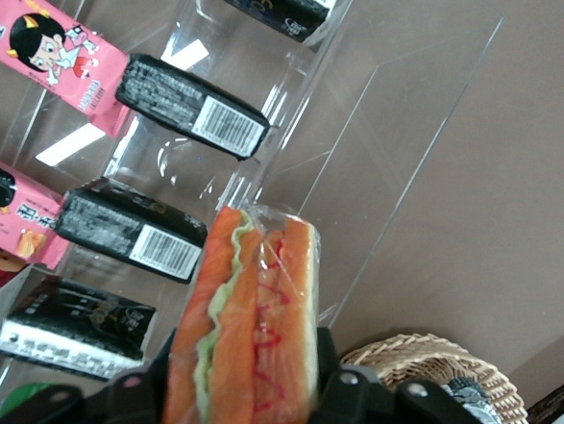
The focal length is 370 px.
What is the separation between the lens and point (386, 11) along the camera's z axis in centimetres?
32.5

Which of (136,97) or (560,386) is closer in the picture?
(136,97)

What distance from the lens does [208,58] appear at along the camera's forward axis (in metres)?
0.308

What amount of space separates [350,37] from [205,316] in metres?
0.285

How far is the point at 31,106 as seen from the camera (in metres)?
0.292

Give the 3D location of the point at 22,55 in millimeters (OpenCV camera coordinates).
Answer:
(-162, -98, 228)

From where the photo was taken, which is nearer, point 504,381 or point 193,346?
point 193,346

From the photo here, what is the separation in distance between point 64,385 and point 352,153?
293 millimetres

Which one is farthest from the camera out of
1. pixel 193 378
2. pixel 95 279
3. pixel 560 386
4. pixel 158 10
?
pixel 560 386

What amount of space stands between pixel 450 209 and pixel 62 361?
0.350 meters

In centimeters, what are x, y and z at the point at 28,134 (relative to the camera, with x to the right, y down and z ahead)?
(-20.6, -6.3, 29.6)

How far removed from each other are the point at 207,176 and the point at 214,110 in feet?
0.492

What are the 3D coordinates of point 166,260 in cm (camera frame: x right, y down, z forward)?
(-6.1, 2.5, 19.4)

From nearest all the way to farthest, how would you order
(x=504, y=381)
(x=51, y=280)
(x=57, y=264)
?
(x=51, y=280) → (x=57, y=264) → (x=504, y=381)

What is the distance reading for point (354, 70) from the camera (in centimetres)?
33.1

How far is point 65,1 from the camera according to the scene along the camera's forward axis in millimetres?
280

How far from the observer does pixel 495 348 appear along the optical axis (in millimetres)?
423

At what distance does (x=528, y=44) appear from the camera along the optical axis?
0.354 meters

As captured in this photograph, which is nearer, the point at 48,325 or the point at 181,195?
the point at 48,325

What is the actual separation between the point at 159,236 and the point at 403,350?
26.7cm

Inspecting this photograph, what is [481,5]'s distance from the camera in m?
0.338

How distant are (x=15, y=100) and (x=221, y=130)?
21.6 centimetres

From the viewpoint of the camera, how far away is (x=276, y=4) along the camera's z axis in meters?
0.189
